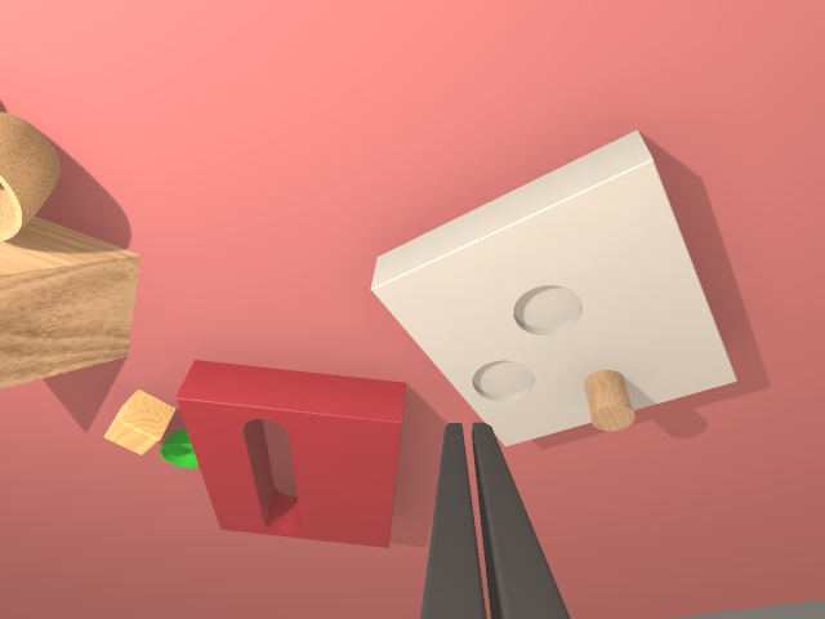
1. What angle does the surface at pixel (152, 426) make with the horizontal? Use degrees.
90°.
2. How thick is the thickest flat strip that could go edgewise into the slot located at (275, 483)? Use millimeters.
30 mm.
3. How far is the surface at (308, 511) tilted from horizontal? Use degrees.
0°.
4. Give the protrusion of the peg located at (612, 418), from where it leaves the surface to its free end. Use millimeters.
24 mm.
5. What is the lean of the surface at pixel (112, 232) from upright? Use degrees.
90°.
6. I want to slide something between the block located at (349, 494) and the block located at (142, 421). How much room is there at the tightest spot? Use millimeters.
23 mm.
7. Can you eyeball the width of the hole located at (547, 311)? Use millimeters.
33 mm.
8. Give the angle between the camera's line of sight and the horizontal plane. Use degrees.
48°.
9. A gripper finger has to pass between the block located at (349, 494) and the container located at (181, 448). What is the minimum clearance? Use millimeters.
7 mm.
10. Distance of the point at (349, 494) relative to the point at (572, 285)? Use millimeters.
230 mm.
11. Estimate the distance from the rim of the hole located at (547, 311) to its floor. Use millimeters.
5 mm.
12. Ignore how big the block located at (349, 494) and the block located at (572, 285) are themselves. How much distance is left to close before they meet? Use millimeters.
41 mm.
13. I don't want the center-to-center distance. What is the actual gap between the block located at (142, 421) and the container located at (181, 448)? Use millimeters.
10 mm.
